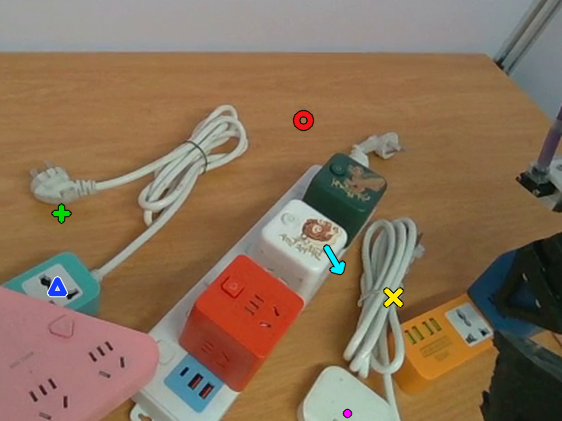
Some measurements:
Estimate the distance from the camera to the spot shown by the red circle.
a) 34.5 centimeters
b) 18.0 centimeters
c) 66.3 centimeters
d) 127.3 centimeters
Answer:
c
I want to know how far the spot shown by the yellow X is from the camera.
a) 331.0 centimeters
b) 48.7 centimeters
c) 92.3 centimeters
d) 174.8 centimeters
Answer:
b
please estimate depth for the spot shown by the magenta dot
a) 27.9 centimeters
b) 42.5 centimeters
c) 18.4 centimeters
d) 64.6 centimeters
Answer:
b
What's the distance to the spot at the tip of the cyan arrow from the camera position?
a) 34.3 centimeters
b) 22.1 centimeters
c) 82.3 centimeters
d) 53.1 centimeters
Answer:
d
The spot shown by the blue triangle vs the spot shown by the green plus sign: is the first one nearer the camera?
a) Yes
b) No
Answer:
a
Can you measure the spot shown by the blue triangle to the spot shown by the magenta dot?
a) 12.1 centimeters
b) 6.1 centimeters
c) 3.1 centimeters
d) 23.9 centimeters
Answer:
d
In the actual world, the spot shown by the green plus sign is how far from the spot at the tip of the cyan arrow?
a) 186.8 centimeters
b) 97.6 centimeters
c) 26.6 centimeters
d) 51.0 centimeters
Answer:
c
